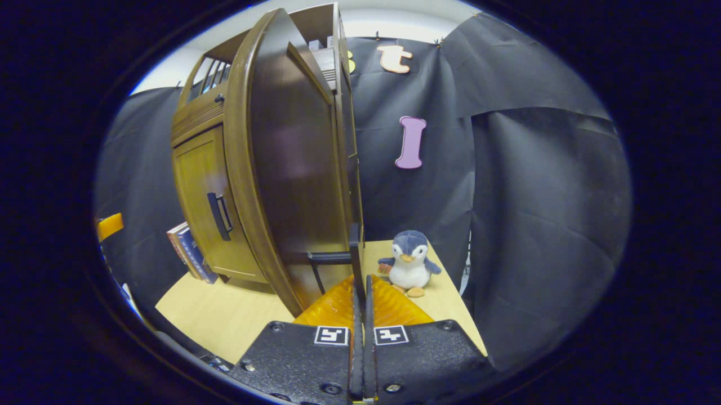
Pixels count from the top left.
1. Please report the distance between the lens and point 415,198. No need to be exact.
94 cm
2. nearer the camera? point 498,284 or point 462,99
Point 498,284
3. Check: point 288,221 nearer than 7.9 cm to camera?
No
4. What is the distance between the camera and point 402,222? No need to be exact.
99 cm
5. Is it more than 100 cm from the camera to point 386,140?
No
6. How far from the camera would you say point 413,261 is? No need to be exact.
45 cm
